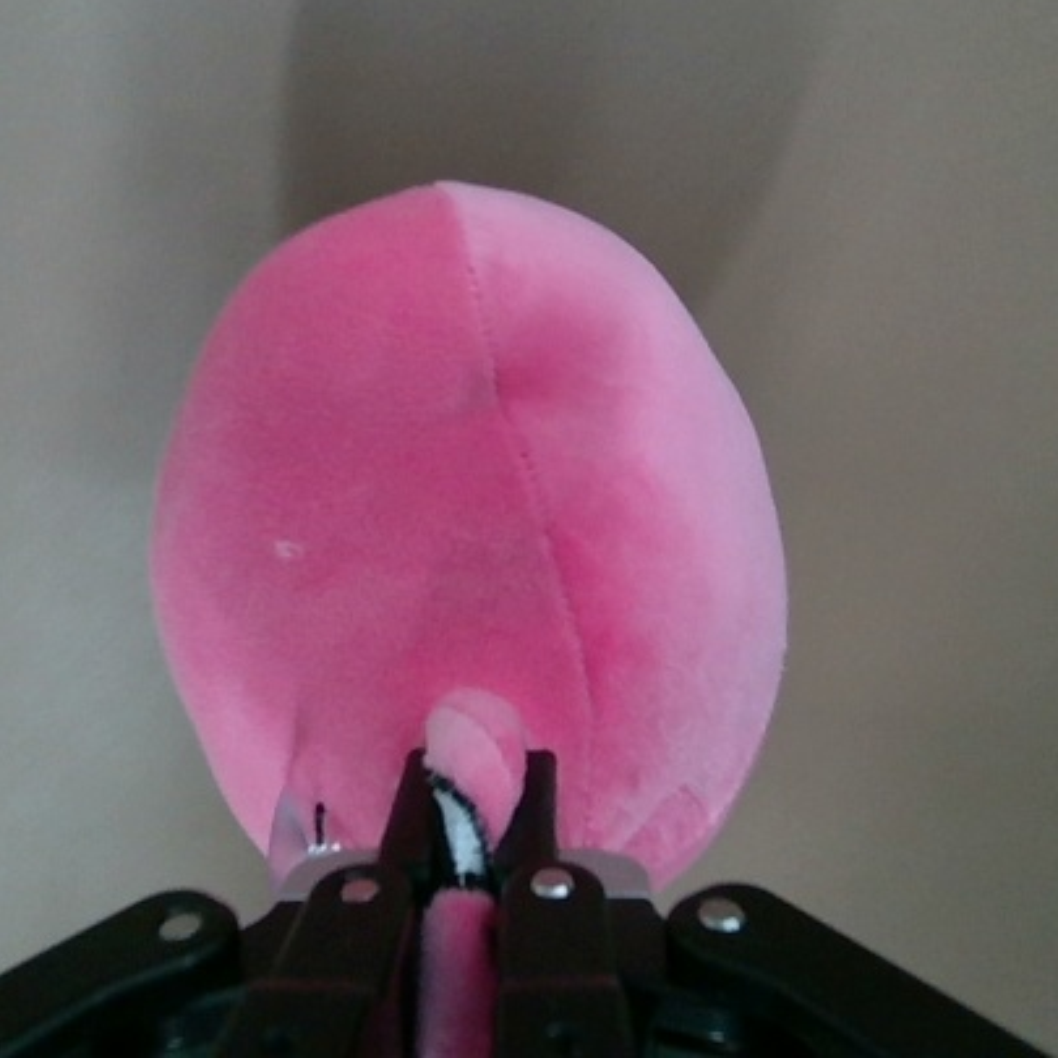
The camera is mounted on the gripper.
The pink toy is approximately 12 cm in width.
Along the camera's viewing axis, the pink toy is 17 cm out.
